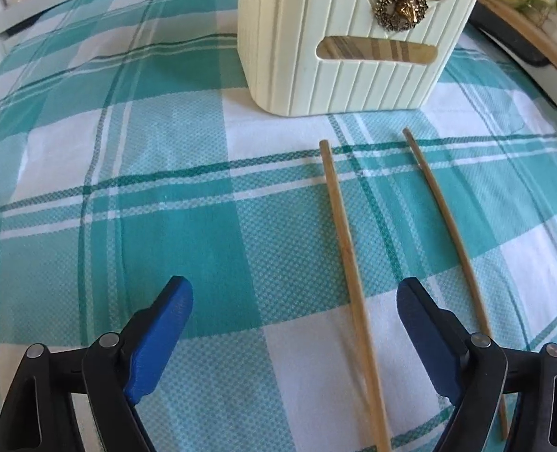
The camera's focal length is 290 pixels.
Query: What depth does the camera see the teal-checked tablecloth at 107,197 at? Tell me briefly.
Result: About 0.155 m.
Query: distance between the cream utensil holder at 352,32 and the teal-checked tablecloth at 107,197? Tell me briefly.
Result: ~0.178 m
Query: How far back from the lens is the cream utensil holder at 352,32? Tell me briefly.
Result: Estimated at 0.139 m.
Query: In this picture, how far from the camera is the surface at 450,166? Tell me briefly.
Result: 0.189 m, roughly.
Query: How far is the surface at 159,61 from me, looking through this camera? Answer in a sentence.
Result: It's 0.218 m away.
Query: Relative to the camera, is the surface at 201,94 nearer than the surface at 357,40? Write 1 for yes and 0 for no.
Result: 0
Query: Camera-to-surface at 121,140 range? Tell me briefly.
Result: Roughly 0.174 m from the viewpoint.
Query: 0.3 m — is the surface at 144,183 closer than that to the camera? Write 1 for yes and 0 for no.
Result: 1
